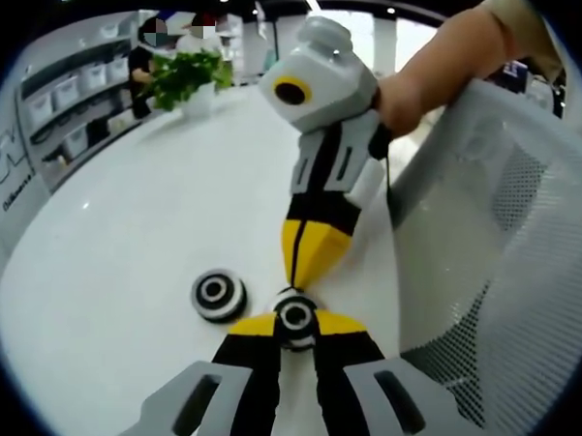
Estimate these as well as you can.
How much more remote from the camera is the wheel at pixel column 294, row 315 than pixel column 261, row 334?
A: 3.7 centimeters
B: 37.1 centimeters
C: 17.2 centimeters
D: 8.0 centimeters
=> A
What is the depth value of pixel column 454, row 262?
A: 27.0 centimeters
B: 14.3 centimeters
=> B
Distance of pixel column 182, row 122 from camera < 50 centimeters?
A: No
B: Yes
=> A
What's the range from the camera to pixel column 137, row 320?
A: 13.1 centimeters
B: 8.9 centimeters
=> A
